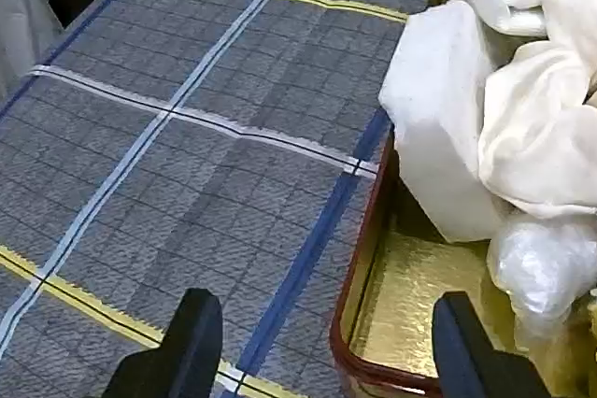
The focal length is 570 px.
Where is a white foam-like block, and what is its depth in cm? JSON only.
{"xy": [440, 66], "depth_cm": 20.0}
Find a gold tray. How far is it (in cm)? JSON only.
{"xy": [405, 264], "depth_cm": 22.0}
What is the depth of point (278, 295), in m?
0.22
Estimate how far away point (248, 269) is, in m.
0.23
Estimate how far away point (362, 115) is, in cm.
27.9
